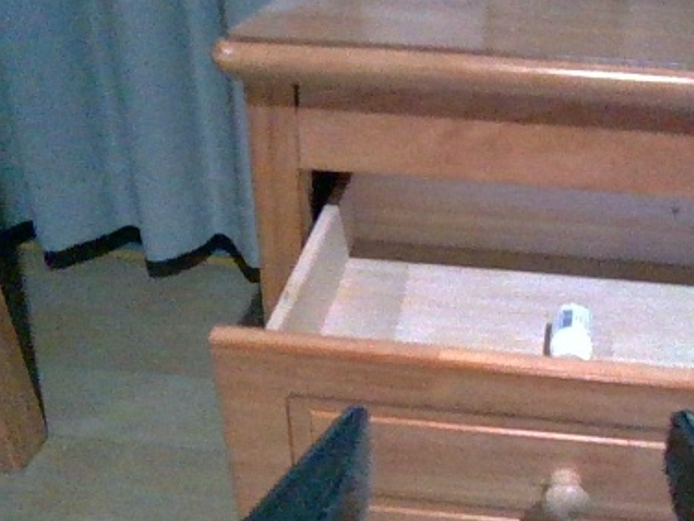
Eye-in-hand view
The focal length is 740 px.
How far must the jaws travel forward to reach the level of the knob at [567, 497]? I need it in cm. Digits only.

19.4

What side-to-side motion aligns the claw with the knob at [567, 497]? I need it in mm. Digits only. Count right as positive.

52

